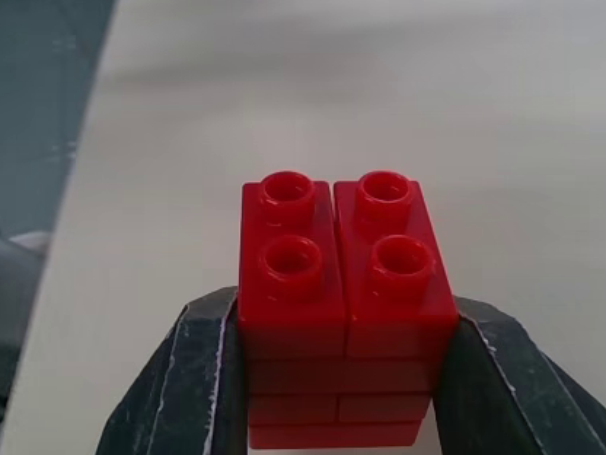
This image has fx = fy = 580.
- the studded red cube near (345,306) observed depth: 78 mm.
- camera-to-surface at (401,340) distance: 79 mm.
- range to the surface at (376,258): 79 mm.
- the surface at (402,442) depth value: 100 mm.
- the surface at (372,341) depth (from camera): 79 mm.
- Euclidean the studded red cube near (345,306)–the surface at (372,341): 6 mm.
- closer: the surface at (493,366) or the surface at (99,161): The surface at (493,366).
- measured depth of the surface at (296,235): 82 mm.
